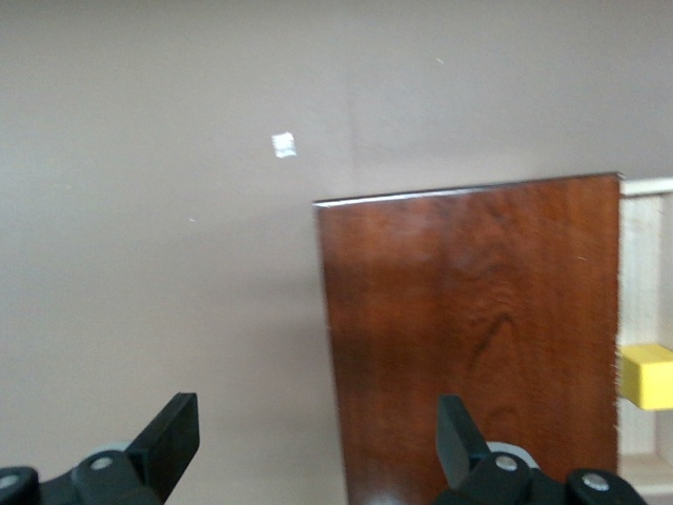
Question: Guess how far the yellow block at (647, 375) is from the lens. I need it in meters.
Answer: 0.406

Question: Work out how much farther point (568, 97) lies from the camera than point (557, 425) does. I need it in meters.
Answer: 0.147

Question: From the camera's viewpoint, is point (489, 279) closer in than point (66, 124)?
Answer: Yes

Question: what depth is point (167, 27) at
I need it in meters.
Answer: 0.530

Question: which one closer to camera, point (63, 487) or point (586, 358)?
Answer: point (63, 487)

Question: What's the straight distance from point (568, 97) over to the yellow block at (647, 375), in meters?
Answer: 0.342

